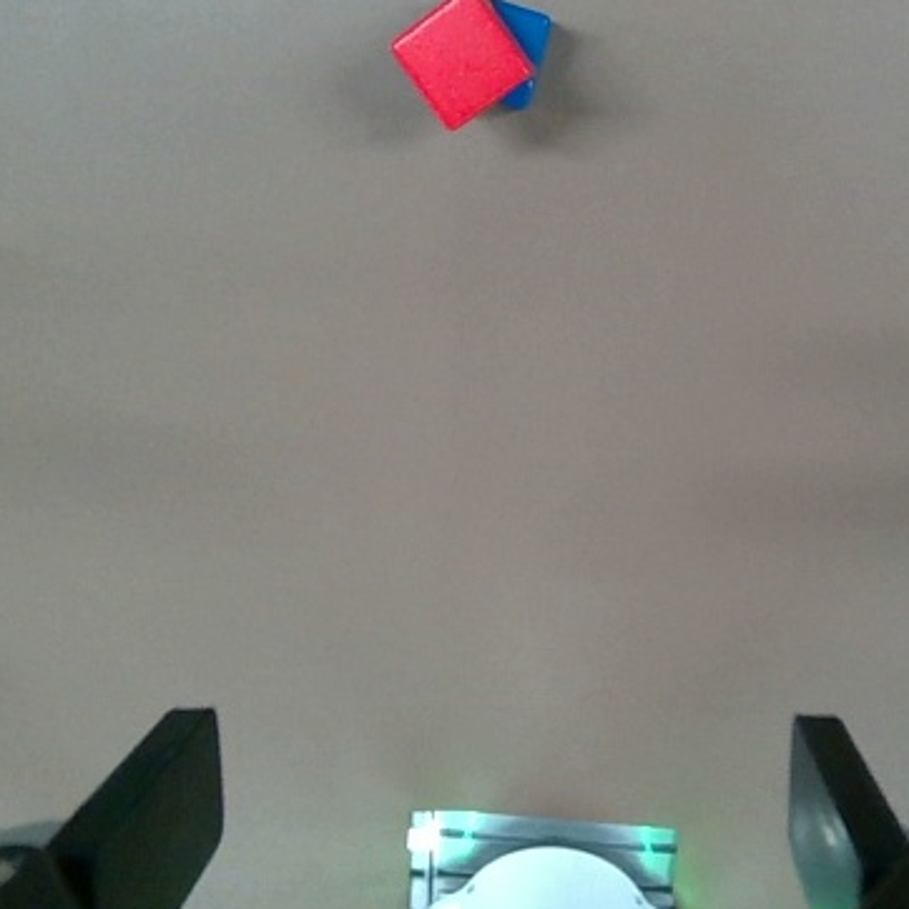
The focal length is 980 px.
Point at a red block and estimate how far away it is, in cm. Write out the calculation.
Pixel: (465, 61)
Edge pixels: (431, 12), (493, 101)
Size in the image = sqrt((493 - 431)**2 + (101 - 12)**2) = 108 px
Real size ~ 5.0 cm
Distance from the camera = focal length * real size / size in the image = 980 * 5.0 / 108 = 45.4 cm
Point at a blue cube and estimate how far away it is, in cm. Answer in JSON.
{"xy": [528, 23], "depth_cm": 50.2}
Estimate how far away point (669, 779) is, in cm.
69.9
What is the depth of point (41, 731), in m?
0.70
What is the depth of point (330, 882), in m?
0.73
